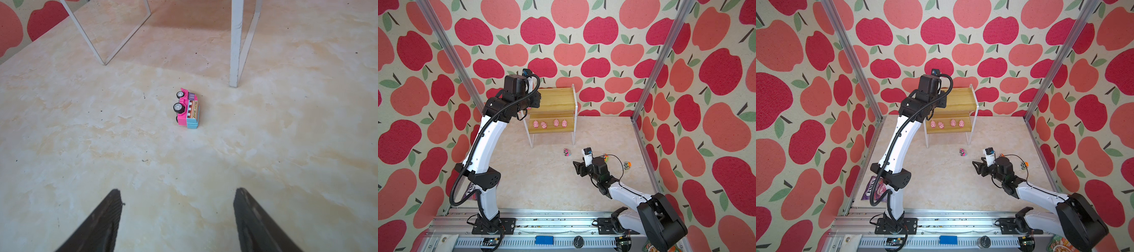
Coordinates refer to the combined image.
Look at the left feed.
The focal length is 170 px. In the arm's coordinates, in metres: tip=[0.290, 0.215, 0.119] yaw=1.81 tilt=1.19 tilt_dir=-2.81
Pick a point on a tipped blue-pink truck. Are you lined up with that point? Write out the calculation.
Tipped blue-pink truck: pixel (187, 108)
Spot straight below the gripper: (199, 227)
Offset right in the picture ≈ -0.003 m
Offset up in the picture ≈ 0.122 m
Picture right, in the arm's axes = (cos(yaw), sin(yaw)) = (cos(1.81), sin(1.81)) = (-0.237, 0.972)
Picture up, in the arm's axes = (-sin(yaw), cos(yaw)) = (-0.972, -0.237)
Move = offset right · picture right + offset up · picture up = -0.003 · (-0.237, 0.972) + 0.122 · (-0.972, -0.237) = (-0.118, -0.032) m
Target = tip + move = (0.290, 0.215) + (-0.118, -0.032) = (0.172, 0.183) m
Length of the move = √((-0.118)² + (-0.032)²) = 0.122 m
Lined up (within 0.02 m)? 0.122 ≥ 0.02, so no
